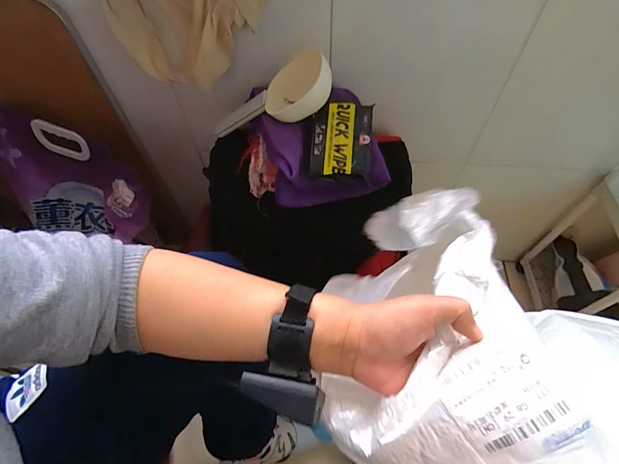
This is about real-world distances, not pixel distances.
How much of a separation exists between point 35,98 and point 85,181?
0.148 metres

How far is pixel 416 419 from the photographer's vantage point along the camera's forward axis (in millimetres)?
247

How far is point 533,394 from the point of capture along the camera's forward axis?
23.8 cm

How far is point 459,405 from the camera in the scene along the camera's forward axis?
242 millimetres

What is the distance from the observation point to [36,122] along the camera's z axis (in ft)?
1.755

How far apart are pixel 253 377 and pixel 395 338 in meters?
0.123

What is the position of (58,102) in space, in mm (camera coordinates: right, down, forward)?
(-413, -214, 558)

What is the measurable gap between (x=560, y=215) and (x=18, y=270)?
84.4cm

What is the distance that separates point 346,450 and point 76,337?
23.2cm

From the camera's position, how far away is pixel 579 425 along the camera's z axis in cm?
22.9

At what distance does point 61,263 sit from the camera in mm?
243

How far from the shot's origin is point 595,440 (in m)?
0.227

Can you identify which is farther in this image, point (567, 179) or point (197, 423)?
point (197, 423)

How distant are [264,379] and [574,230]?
74.9cm

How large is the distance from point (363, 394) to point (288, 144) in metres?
0.291

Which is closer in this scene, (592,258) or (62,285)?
(62,285)

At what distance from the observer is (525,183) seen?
640 mm

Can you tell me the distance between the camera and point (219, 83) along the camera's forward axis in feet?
1.619

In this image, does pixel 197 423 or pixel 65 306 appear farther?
pixel 197 423

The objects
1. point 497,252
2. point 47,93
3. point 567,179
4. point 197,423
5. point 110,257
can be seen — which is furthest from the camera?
point 497,252

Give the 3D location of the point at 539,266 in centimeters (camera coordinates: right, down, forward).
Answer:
(55.6, 8.4, 82.0)

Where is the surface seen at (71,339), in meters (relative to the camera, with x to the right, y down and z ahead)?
(-0.171, 0.077, 0.244)

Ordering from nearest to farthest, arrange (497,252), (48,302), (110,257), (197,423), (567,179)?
(48,302)
(110,257)
(567,179)
(197,423)
(497,252)
